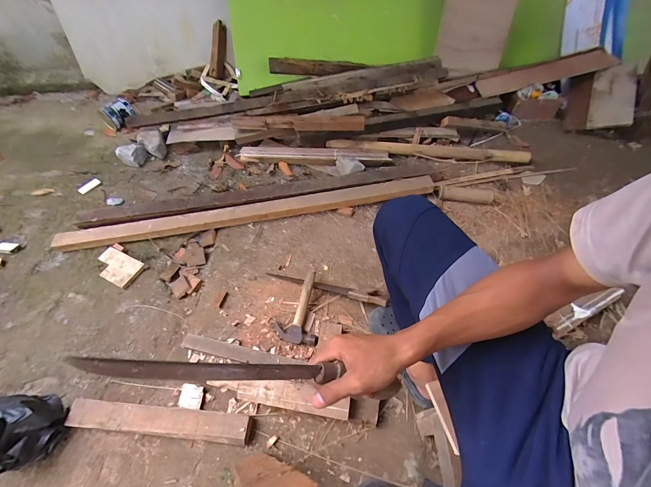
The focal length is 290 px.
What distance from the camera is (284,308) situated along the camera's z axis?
0.883m

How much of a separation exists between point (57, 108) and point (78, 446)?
5.384 feet

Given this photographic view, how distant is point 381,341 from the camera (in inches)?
13.96

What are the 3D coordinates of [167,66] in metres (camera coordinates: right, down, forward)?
(-0.824, -0.927, 1.511)

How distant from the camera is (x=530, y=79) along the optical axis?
1.513 meters

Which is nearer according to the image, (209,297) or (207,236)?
(209,297)

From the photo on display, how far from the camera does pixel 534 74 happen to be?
1511 millimetres

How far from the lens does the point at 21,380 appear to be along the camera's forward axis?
79.0cm

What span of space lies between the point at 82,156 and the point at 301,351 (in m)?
1.333

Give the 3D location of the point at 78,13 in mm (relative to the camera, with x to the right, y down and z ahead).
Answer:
(-1083, -1013, 1271)

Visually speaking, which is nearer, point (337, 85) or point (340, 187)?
point (340, 187)

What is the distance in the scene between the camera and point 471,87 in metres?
1.594

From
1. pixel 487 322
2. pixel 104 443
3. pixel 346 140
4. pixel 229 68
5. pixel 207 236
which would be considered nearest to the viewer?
pixel 487 322

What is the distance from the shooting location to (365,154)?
1.262 meters

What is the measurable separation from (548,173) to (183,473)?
167.7 cm

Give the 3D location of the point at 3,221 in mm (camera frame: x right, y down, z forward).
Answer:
(-1223, -84, 1101)

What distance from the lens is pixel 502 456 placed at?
14.27 inches

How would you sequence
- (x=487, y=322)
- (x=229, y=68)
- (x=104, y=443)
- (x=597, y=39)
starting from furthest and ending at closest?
(x=597, y=39) > (x=229, y=68) > (x=104, y=443) > (x=487, y=322)

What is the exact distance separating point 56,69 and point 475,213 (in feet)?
7.226

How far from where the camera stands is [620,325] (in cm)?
29.4

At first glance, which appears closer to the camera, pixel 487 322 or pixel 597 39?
pixel 487 322

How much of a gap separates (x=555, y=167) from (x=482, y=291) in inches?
50.89

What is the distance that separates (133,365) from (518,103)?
1.916 m
